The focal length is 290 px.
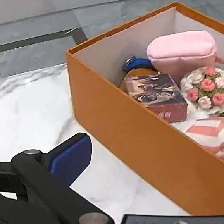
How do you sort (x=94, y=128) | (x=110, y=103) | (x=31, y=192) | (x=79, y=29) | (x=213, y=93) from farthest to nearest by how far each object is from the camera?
(x=79, y=29) > (x=94, y=128) > (x=213, y=93) > (x=110, y=103) > (x=31, y=192)

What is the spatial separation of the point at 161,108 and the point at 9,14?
4.243ft

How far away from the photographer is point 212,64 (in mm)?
355

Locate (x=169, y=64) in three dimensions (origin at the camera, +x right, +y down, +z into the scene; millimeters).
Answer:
(73, -60, 363)

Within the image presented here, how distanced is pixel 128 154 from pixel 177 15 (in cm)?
23.9

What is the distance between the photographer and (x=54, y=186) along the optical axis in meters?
0.085

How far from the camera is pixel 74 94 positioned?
0.370 metres

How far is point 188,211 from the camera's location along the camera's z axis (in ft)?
1.007

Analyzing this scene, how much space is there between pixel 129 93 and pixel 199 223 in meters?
0.262

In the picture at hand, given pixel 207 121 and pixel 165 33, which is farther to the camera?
pixel 165 33

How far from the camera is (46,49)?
1225 mm

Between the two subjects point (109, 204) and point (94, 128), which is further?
point (94, 128)

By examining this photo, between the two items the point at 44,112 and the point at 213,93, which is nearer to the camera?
the point at 213,93

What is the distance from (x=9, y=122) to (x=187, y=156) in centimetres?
27.1

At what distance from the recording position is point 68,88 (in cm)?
45.8

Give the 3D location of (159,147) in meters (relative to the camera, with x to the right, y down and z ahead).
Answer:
(0.046, 0.034, 0.279)

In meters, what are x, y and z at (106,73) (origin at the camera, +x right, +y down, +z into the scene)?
(-0.009, -0.054, 0.403)

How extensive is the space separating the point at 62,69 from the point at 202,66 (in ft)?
0.795

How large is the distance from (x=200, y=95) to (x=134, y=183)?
0.136 m

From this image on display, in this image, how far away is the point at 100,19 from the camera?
4.543 ft

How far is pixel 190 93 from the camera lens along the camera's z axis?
13.98 inches

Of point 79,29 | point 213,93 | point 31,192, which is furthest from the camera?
point 79,29

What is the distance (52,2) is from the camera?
54.89 inches
